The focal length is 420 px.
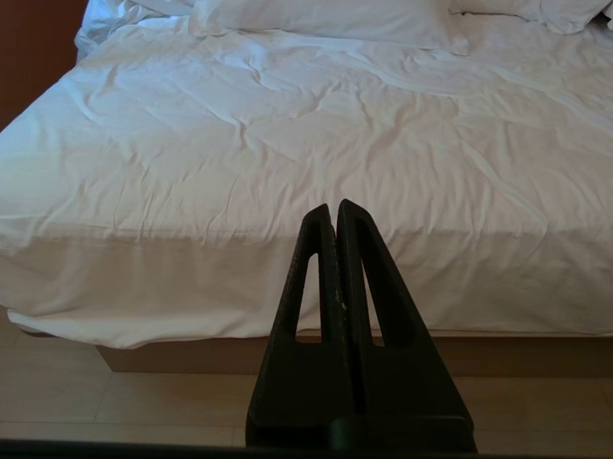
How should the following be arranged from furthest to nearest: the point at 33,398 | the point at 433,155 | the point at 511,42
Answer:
the point at 511,42
the point at 33,398
the point at 433,155

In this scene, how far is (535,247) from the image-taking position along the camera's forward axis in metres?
0.647

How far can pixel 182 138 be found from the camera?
0.804 m

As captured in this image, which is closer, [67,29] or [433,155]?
[433,155]

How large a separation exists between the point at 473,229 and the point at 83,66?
101.7 cm

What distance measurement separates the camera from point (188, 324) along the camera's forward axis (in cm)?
76.4

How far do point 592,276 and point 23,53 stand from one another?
238.4 cm

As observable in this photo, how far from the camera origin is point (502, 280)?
0.681 meters

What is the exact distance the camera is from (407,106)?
2.923ft

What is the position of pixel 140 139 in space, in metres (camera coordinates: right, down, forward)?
(-0.328, -0.176, 0.799)

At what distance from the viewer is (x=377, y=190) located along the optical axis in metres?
0.681

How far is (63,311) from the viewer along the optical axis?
2.574ft

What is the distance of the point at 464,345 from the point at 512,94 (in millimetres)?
578

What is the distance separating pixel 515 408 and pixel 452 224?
0.614 meters

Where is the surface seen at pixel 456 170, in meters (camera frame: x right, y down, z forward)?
(0.253, -0.100, 0.714)

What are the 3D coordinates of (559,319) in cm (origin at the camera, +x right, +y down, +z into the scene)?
(44.2, 15.7, 72.9)

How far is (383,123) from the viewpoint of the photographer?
2.735ft

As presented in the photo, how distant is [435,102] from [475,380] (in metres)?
0.685

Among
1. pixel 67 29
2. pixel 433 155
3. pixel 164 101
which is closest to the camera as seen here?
pixel 433 155

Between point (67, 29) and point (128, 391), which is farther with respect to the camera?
point (67, 29)

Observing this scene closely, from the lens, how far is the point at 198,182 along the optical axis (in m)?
0.706

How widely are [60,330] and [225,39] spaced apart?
885 millimetres

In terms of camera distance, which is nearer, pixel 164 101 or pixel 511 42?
pixel 164 101
